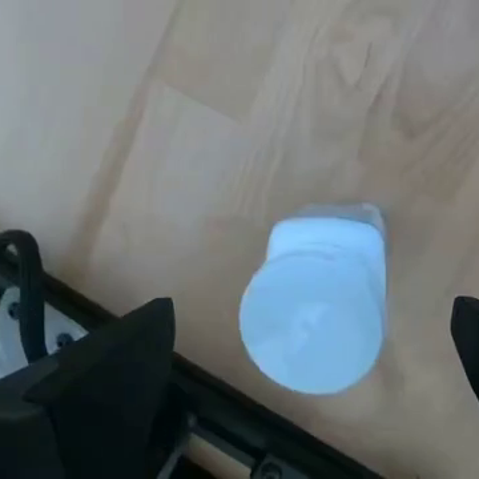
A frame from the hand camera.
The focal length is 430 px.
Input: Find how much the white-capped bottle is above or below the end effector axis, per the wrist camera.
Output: 0.2 cm up.
